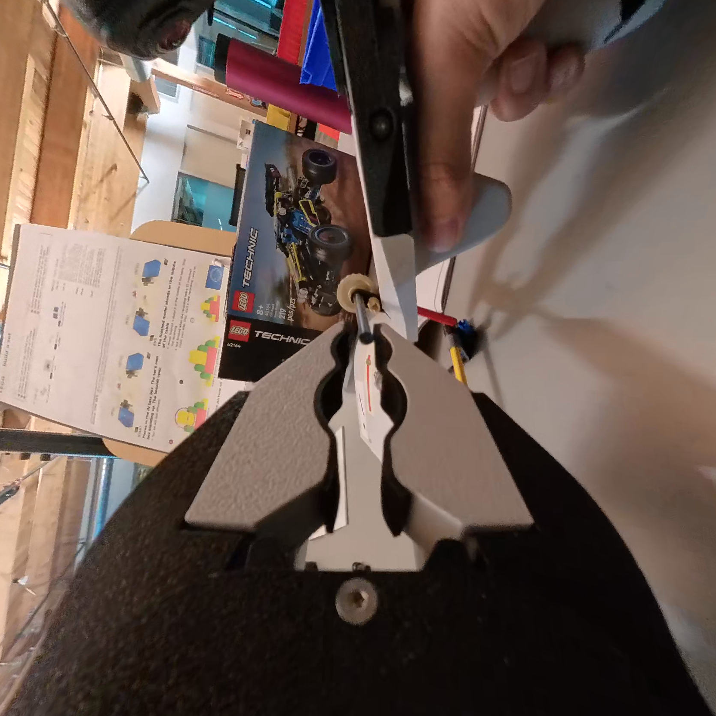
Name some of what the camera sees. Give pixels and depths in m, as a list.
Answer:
- axle (363, 317): 0.157 m
- tan gear (351, 292): 0.176 m

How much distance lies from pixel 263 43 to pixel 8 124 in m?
3.265

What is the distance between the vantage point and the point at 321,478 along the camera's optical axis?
0.072m

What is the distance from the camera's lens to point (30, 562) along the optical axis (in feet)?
15.574

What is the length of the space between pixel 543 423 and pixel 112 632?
15.3 cm

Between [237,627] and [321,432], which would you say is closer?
[237,627]

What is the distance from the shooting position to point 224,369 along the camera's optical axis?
0.364m

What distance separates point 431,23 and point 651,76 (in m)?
0.094

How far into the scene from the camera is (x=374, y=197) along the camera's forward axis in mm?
122

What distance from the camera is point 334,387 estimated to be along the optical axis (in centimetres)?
10.6

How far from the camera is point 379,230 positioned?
0.432 feet

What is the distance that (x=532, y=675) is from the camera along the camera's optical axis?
0.139ft

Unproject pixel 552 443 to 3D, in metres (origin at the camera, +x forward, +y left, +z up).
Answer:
(0.143, -0.081, -0.035)

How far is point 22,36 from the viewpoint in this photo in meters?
3.420

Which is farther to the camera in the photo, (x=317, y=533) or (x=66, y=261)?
(x=66, y=261)

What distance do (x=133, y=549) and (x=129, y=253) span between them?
1.794ft

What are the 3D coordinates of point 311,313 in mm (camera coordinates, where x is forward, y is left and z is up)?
(380, 52, 49)

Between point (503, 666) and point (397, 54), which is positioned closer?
point (503, 666)
